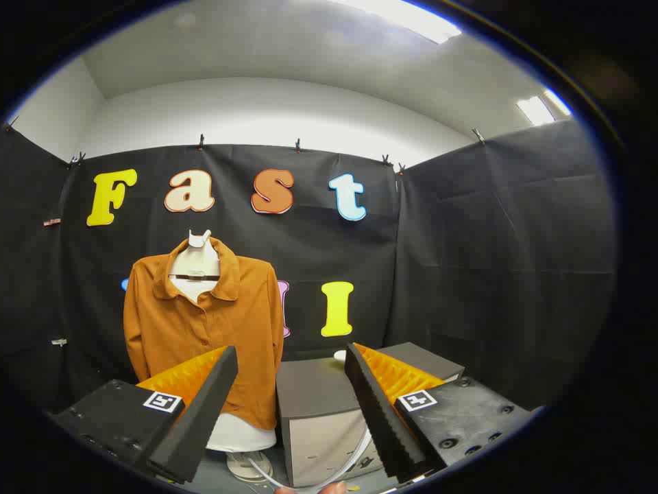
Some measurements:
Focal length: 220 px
Q: what is distance of the plain white wall at (262, 109) to the camera
(a) 109.0 cm
(b) 34.1 cm
(c) 194.7 cm
(d) 61.0 cm
A: (a)
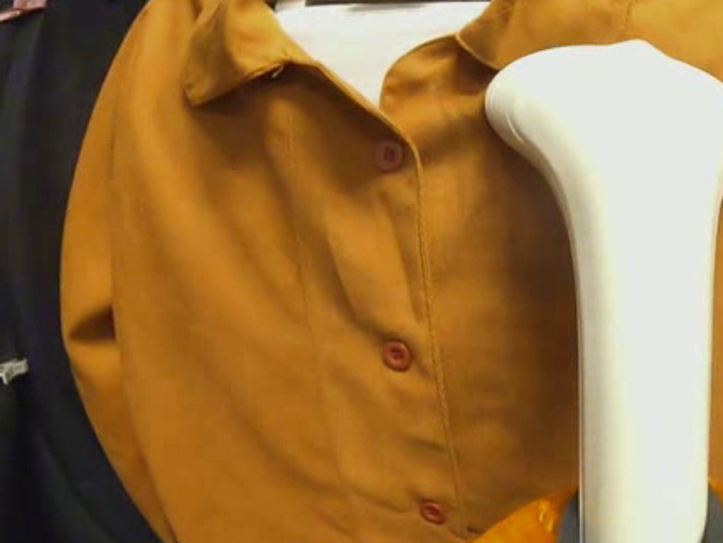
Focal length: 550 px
Q: what is distance of the matte orange buttoned shirt at (299, 299) to the camera
(a) 26.0 cm
(b) 4.9 cm
(c) 8.6 cm
(d) 14.9 cm
A: (a)
